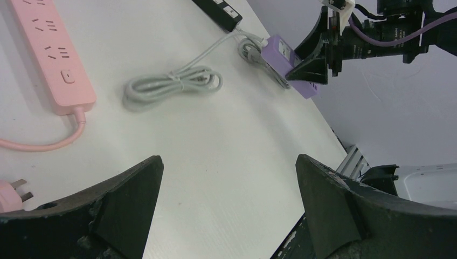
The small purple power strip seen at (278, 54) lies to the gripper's right.
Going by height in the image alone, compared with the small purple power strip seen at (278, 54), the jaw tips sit lower.
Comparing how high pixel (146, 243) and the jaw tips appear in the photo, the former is lower.
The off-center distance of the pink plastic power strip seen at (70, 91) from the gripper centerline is 0.189 m to the left.
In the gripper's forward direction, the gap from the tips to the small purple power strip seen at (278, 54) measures 0.304 m.
